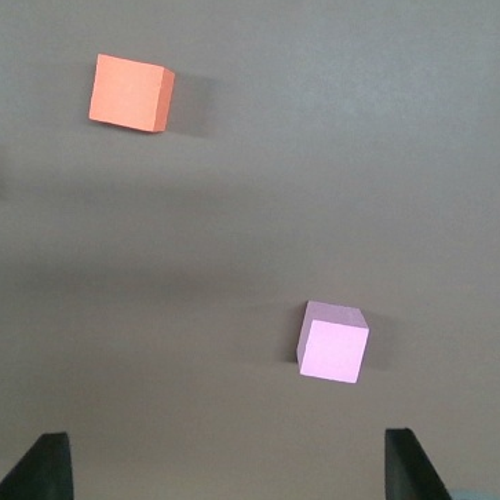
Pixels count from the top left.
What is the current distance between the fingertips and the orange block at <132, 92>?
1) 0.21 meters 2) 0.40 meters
2
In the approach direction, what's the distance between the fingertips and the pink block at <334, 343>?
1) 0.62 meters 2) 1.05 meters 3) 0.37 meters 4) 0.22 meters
3
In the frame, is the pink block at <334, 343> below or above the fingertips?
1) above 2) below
1
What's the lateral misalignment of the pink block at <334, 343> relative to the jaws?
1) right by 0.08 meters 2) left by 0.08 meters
1
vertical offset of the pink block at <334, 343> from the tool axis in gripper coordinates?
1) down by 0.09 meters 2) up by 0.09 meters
1
